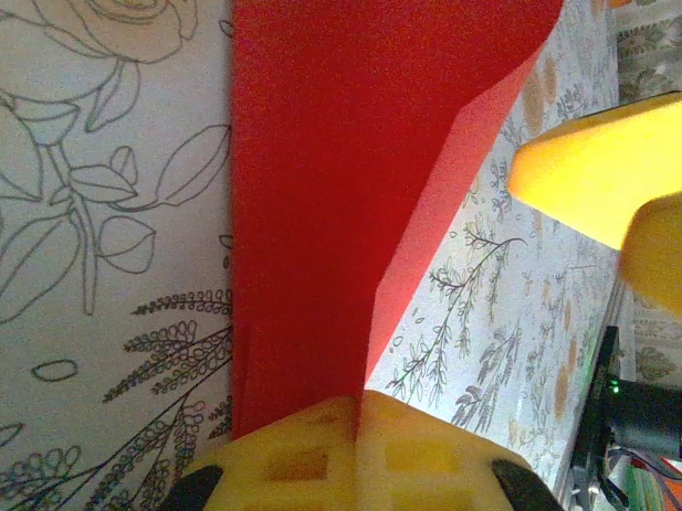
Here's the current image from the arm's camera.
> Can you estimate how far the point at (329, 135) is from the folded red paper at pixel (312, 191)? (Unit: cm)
1.2 cm.
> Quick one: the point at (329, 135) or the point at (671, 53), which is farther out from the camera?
The point at (671, 53).
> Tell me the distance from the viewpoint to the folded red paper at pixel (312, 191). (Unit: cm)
8.7 cm.
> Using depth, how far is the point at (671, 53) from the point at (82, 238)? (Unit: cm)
66.0 cm.
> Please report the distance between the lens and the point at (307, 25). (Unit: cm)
8.6 cm.
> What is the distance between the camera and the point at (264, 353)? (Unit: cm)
8.6 cm.
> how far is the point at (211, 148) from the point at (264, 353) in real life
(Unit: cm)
4.1 cm.
